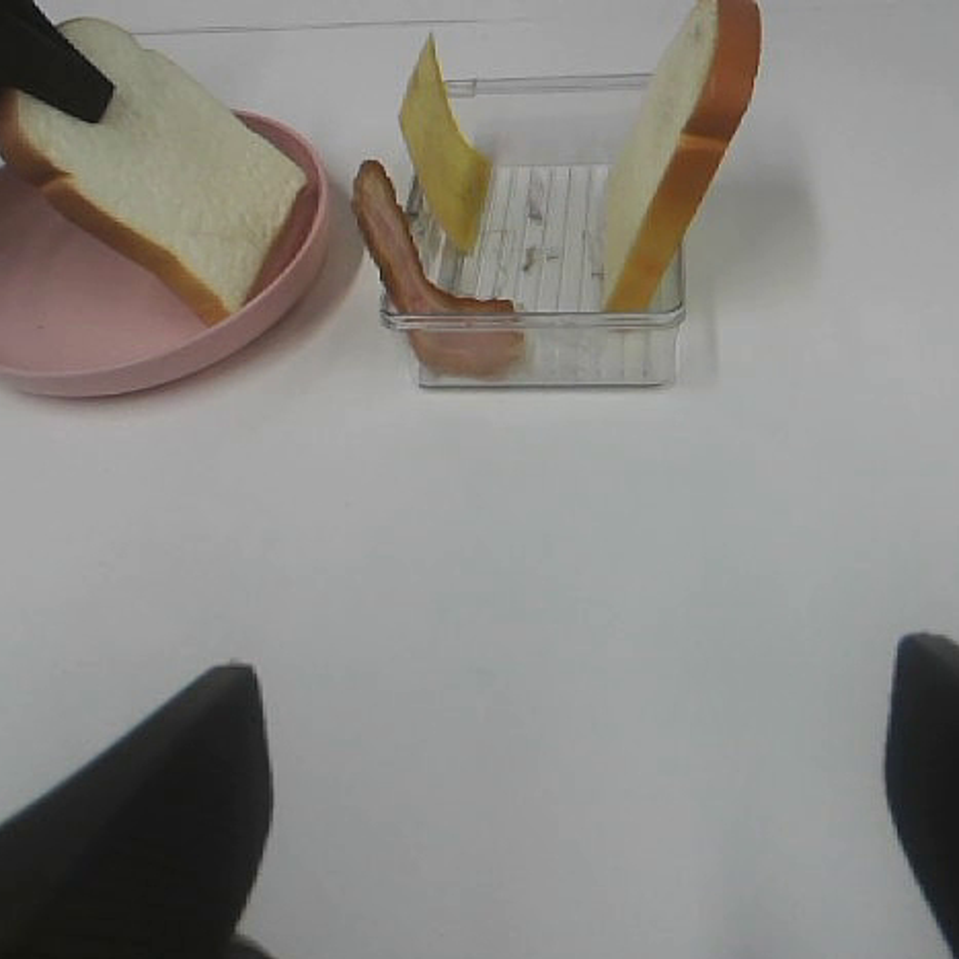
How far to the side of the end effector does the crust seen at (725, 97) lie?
0.073 meters right, roughly.
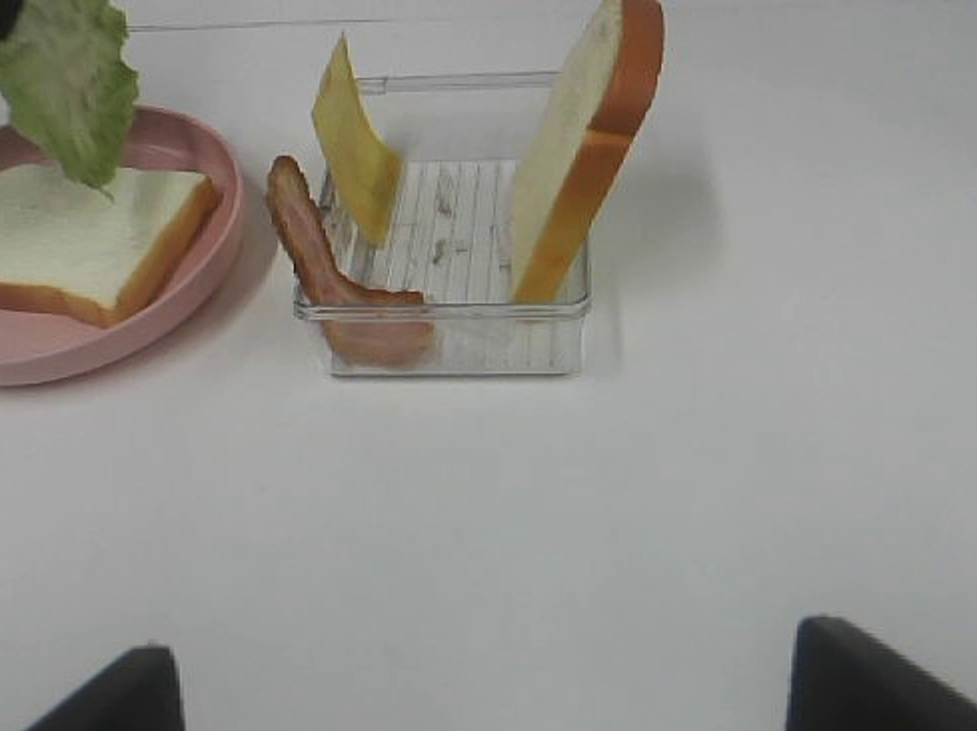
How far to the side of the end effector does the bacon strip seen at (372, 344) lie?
0.037 meters left, roughly.
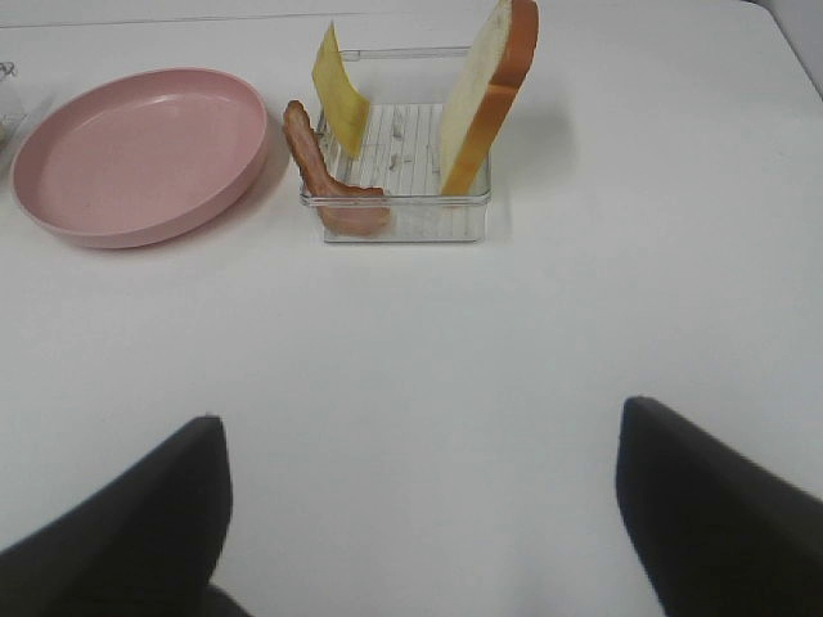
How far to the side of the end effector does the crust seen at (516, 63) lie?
0.073 meters right, roughly.
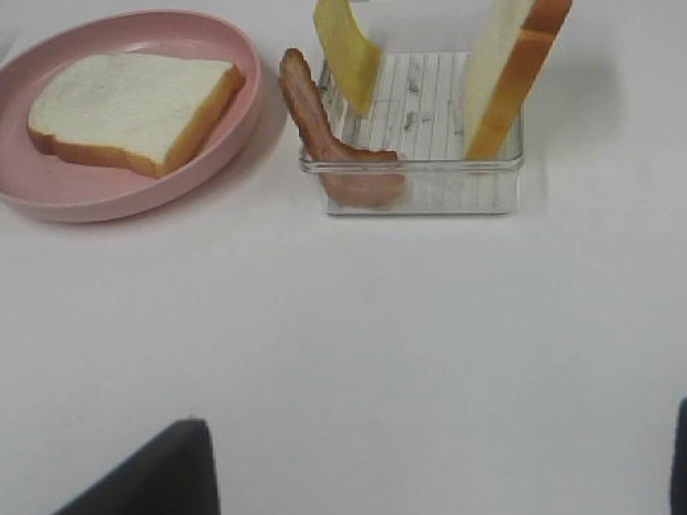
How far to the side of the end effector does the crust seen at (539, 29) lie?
0.067 meters right, roughly.
